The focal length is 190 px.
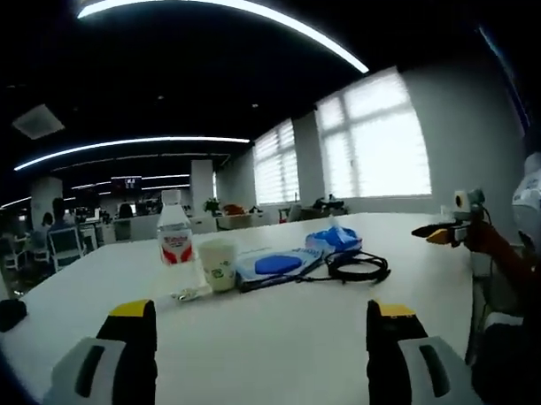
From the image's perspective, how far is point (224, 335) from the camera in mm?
170

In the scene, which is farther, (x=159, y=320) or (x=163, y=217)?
(x=163, y=217)

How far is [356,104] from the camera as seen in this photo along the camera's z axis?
8.045ft

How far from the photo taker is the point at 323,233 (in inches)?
18.40

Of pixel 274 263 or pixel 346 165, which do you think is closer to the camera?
pixel 274 263

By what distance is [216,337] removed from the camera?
166 millimetres

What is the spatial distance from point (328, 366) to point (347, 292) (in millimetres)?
158

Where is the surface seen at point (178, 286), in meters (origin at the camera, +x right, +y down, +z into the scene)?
(-0.149, 0.135, 0.254)

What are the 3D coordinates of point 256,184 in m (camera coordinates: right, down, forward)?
(-0.396, -0.508, 5.242)

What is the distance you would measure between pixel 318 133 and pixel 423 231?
3.210 m

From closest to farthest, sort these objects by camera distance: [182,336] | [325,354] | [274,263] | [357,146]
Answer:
[325,354]
[182,336]
[274,263]
[357,146]

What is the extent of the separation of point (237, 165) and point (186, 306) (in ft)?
18.818

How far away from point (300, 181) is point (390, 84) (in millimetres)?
2476

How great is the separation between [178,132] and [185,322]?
4.828 m

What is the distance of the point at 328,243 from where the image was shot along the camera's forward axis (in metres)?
0.440

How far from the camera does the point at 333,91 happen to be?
2.821m

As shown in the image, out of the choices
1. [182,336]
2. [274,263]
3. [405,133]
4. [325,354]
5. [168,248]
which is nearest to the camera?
[325,354]

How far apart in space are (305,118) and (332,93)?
2.574 feet

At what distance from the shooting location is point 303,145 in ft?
11.681

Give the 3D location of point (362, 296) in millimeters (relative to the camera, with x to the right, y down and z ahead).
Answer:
(139, 137, 229)

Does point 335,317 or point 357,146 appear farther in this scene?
point 357,146

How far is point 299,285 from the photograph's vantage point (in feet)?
0.996

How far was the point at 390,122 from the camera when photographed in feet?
6.561
